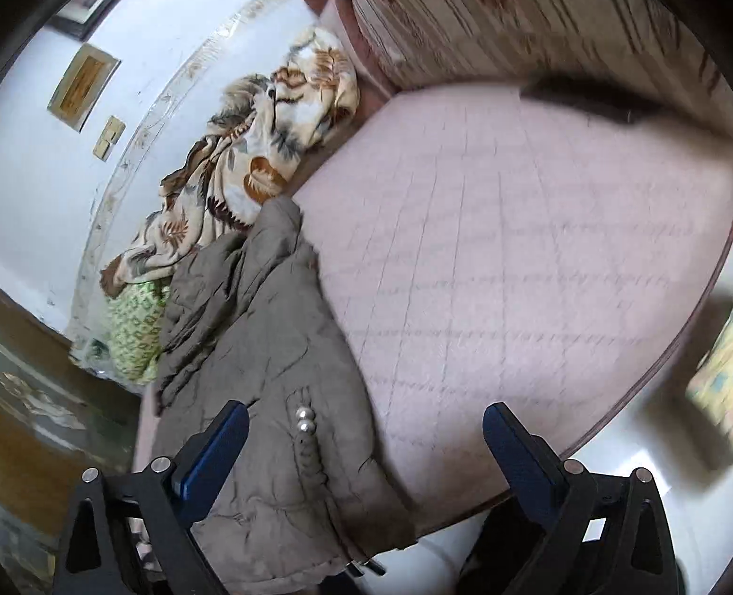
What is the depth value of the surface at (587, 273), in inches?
About 4.8 inches.
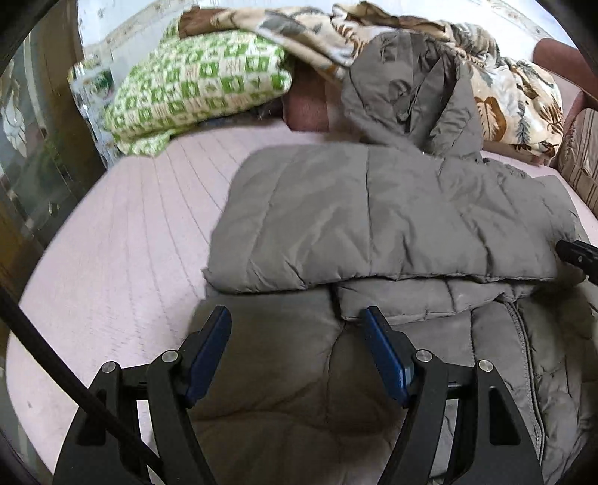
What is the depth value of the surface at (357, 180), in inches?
About 6.2 inches.
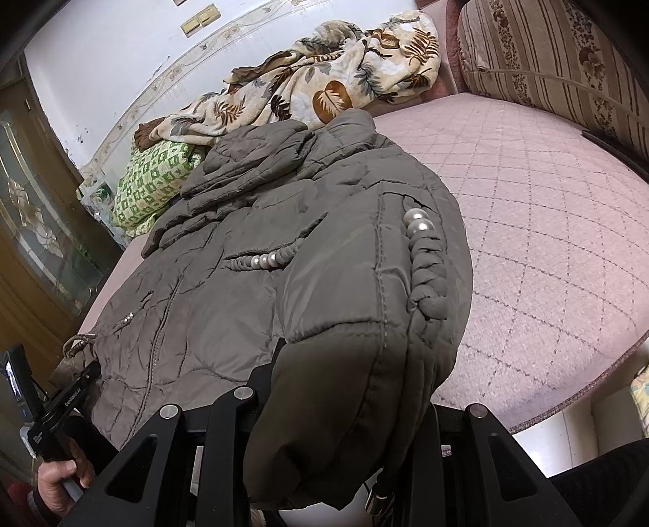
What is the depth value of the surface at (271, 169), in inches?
About 12.3 inches.
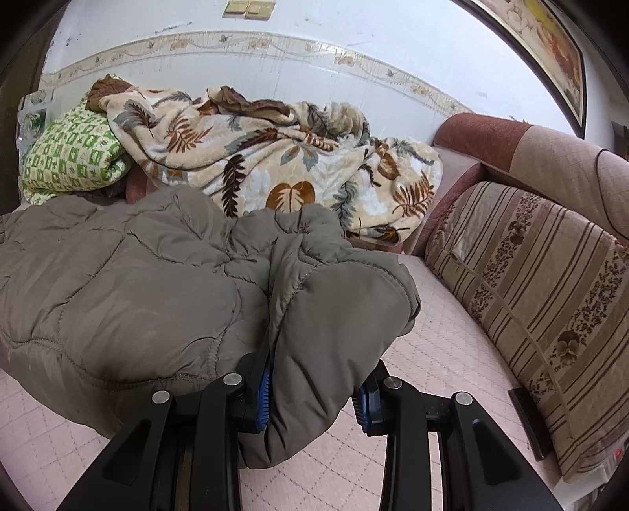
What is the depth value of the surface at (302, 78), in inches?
About 24.3 inches.
